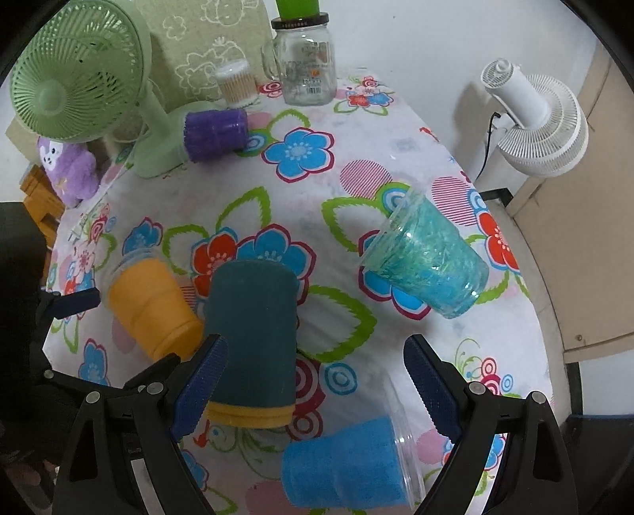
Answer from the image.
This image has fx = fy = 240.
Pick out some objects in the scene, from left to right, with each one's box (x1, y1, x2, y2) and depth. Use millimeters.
- orange plastic cup: [107, 249, 203, 361]; 150 mm
- purple cup: [184, 109, 248, 163]; 225 mm
- dark teal cylinder: [205, 260, 298, 409]; 146 mm
- cotton swab container: [214, 59, 259, 109]; 271 mm
- blue plastic cup: [362, 188, 489, 319]; 137 mm

